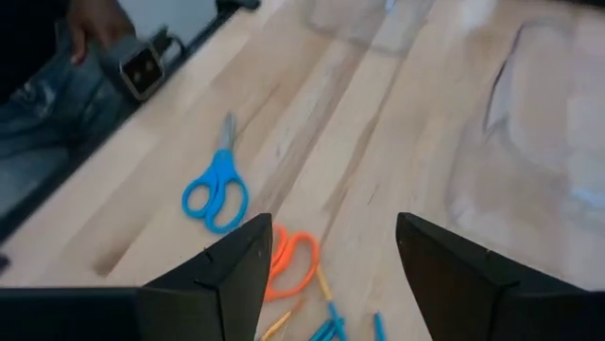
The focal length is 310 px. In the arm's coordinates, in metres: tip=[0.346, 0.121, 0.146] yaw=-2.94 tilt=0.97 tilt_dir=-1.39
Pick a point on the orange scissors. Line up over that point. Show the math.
Orange scissors: at (282, 256)
Going straight down, the gripper lands at: (312, 308)
Gap right in the picture ~ -0.023 m
Gap up in the picture ~ 0.035 m
Picture right, in the arm's axes = (cos(yaw), sin(yaw)) = (cos(-2.94), sin(-2.94)) = (-0.980, -0.200)
Picture up, in the arm's axes = (-sin(yaw), cos(yaw)) = (0.200, -0.980)
Move = gap right * picture right + gap up * picture up = -0.023 * (-0.980, -0.200) + 0.035 * (0.200, -0.980) = (0.030, -0.030) m
New position = tip + move = (0.346, 0.121) + (0.030, -0.030) = (0.376, 0.091) m
Distance to move = sqrt(0.030**2 + (-0.030)**2) = 0.042 m
Lined up already (within 0.02 m)? 0.042 >= 0.02, so no
